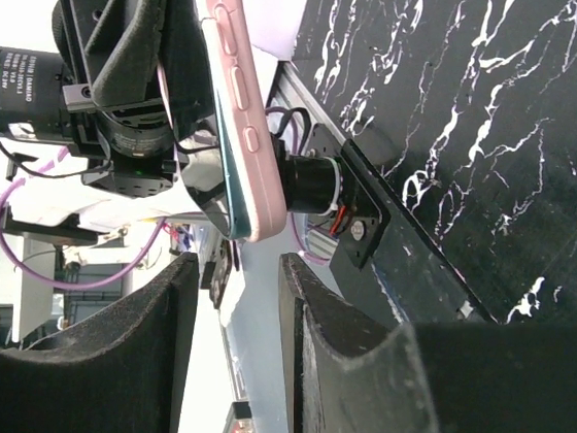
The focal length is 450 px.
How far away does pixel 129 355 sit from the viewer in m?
0.072

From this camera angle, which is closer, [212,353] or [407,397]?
[407,397]

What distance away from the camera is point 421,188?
36.7cm

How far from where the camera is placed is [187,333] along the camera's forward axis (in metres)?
0.132

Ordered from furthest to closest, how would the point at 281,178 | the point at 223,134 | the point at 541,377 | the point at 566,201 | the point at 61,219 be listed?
the point at 61,219 > the point at 281,178 > the point at 566,201 > the point at 223,134 > the point at 541,377

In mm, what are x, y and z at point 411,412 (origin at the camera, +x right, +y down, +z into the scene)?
(11, 17, 40)

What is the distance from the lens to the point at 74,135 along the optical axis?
278 mm

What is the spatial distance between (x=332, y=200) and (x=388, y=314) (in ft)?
0.441

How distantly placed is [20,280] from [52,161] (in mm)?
604

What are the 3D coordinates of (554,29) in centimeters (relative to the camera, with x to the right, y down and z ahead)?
(15.3, -10.8, 26.4)

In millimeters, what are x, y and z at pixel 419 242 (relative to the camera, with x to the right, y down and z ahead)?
(106, 21, 372)

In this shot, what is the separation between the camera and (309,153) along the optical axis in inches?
22.51

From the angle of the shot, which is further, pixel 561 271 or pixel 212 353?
pixel 212 353

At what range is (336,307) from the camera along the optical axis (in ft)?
0.317

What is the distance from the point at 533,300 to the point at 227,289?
68.1cm

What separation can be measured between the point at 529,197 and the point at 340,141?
259 mm

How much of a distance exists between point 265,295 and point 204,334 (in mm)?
448

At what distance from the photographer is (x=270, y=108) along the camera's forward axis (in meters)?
0.704

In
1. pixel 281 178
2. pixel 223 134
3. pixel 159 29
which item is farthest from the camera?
pixel 281 178

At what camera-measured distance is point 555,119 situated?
0.261 m

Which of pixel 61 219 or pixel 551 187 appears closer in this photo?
pixel 551 187

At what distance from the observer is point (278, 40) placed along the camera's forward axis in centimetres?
67.0

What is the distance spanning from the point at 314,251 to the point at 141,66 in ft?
1.333
